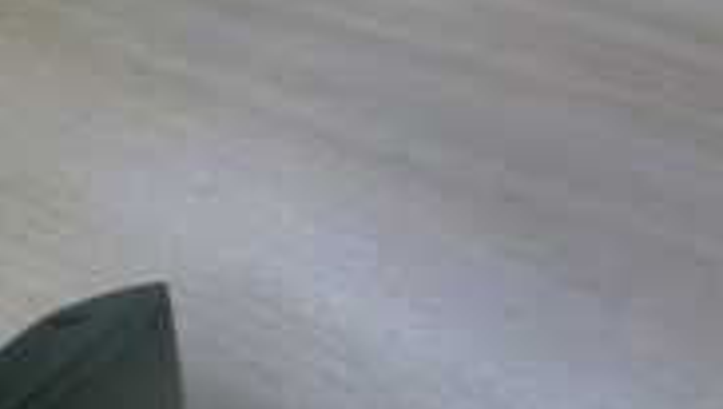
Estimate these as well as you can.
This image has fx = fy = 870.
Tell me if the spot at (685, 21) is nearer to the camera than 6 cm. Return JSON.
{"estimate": false}
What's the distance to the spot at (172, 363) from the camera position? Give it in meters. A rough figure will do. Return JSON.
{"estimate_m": 0.09}
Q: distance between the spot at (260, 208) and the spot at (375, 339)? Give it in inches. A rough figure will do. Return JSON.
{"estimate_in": 1}
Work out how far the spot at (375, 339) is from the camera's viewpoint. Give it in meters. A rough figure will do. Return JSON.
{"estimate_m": 0.11}
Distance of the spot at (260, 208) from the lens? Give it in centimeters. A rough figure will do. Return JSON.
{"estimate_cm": 13}
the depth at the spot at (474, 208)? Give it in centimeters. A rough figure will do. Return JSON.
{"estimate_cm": 12}
